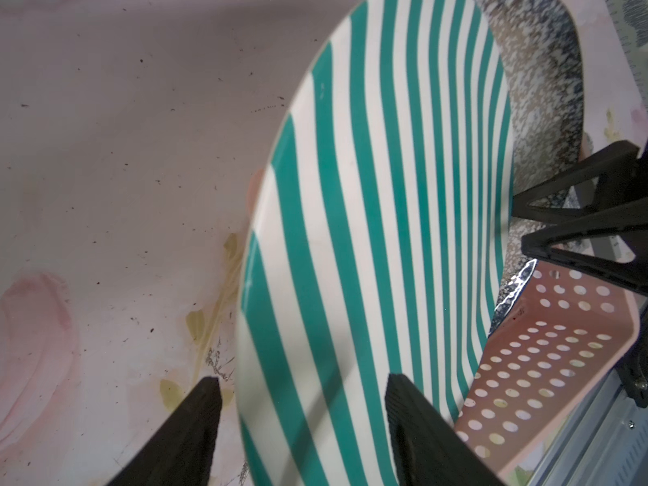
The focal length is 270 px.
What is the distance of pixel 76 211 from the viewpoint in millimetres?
162

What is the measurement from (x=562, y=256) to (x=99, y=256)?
30.8 cm

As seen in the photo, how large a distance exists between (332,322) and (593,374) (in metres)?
0.241

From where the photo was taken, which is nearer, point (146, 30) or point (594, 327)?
point (146, 30)

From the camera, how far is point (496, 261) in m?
0.230

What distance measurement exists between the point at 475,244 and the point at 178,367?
216mm

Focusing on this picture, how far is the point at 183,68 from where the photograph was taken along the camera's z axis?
193mm

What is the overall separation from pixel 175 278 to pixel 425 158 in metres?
0.170

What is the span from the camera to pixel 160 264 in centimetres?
18.0

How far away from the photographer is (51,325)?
0.154 meters

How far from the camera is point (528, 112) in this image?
20.9 centimetres

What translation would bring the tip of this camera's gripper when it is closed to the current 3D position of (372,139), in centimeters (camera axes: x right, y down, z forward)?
(2.4, -8.3, 0.3)

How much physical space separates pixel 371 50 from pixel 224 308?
173 mm

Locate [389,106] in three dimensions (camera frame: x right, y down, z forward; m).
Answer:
(0.023, -0.046, 0.100)

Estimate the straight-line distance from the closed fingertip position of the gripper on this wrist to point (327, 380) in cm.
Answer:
1.0

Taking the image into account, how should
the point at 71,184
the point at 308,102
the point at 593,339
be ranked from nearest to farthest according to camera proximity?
the point at 308,102
the point at 71,184
the point at 593,339

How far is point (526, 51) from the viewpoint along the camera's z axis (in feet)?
0.598

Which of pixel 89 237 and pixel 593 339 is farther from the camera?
pixel 593 339

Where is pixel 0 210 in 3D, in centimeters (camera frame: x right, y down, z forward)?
(-19.2, -1.8, 14.7)

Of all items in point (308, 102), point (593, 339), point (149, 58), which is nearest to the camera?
point (308, 102)

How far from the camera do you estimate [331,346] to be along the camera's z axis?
10.0 cm

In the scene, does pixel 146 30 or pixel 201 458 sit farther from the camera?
pixel 146 30

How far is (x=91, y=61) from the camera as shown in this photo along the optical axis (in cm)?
17.0

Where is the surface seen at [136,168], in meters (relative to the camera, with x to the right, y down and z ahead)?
(-0.129, -0.048, 0.177)

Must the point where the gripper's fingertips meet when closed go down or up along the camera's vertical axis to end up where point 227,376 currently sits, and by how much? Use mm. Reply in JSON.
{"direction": "down", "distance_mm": 41}

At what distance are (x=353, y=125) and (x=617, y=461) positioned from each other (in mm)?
519

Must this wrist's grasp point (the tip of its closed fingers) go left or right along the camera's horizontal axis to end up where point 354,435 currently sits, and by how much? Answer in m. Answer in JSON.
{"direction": "right", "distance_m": 0.020}
